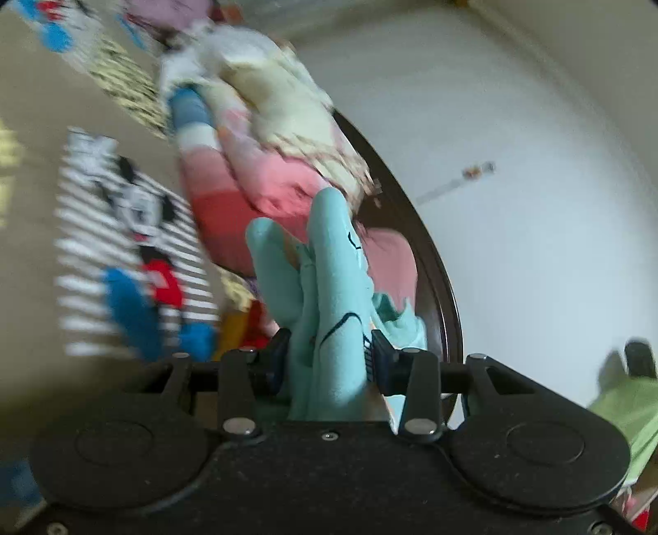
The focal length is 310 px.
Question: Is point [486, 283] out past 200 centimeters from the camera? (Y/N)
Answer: N

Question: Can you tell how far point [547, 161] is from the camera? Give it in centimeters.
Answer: Estimated at 115.1 centimeters.

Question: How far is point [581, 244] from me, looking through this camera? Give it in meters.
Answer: Maybe 1.043 meters.

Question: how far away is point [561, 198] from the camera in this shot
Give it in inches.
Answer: I'd say 43.4 inches.

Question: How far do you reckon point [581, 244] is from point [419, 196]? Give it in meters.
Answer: Just about 0.813 meters.

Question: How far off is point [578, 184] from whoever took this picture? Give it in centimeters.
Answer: The camera is 109.9 centimeters from point [578, 184].

